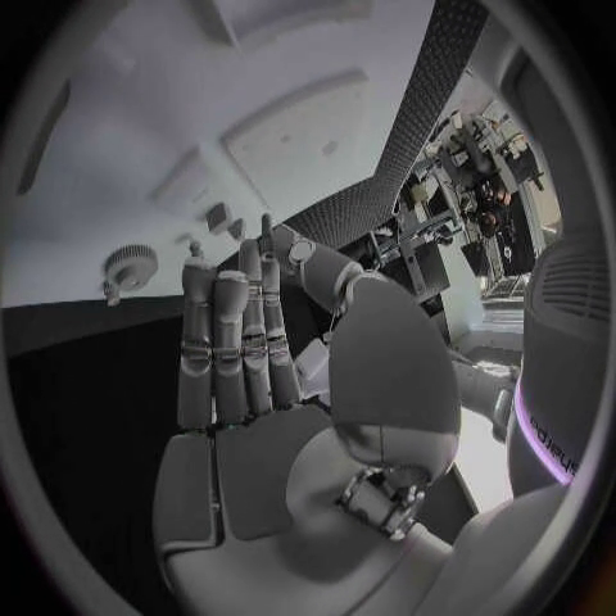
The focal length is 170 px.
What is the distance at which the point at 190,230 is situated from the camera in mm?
153

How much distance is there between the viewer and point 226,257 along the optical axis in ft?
0.864

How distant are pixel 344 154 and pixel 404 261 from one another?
108.9 cm

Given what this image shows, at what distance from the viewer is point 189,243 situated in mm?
171

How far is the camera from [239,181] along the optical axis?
5.23 inches

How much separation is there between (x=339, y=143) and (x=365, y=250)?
4.130 feet

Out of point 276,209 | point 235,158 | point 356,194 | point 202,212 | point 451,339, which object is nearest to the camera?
point 235,158

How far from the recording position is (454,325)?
261.6 cm

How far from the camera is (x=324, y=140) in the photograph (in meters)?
0.126

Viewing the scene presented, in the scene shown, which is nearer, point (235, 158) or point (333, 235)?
point (235, 158)

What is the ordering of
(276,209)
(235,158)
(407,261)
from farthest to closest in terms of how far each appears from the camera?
(407,261), (276,209), (235,158)

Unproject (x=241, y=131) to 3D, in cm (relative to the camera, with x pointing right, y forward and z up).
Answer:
(-4.2, 9.0, 9.7)

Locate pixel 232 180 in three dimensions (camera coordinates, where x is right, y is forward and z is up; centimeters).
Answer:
(-6.2, 12.8, 8.9)

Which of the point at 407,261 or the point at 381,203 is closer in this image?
the point at 381,203

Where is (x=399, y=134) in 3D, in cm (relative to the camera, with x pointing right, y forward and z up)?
(11.9, 15.1, 17.1)

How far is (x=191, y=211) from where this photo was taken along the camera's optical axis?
130mm

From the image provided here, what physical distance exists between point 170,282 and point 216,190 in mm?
170

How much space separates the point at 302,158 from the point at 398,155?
17.1 cm

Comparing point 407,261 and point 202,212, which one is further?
point 407,261

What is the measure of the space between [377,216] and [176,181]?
482 mm

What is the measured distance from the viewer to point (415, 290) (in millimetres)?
1009

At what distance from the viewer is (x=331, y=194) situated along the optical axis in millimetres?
235

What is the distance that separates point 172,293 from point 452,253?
347.7cm
